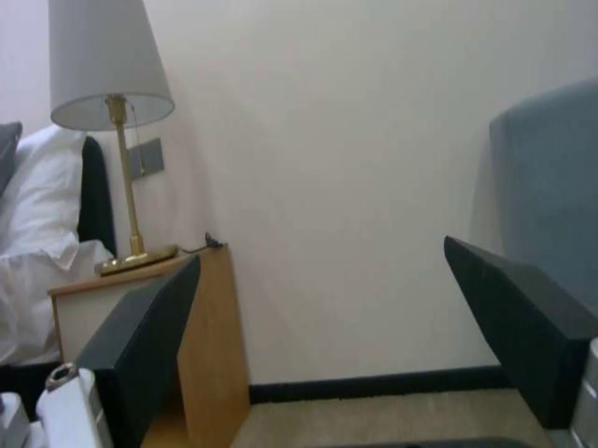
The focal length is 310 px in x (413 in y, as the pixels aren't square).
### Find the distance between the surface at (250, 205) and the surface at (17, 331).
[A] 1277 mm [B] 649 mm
B

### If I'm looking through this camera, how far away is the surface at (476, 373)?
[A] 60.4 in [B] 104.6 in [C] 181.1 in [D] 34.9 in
D

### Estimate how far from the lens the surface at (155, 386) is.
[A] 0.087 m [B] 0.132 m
A

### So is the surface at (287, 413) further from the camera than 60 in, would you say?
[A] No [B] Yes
A

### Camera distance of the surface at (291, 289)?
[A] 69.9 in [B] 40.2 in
B

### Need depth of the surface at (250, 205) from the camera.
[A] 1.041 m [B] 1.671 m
A

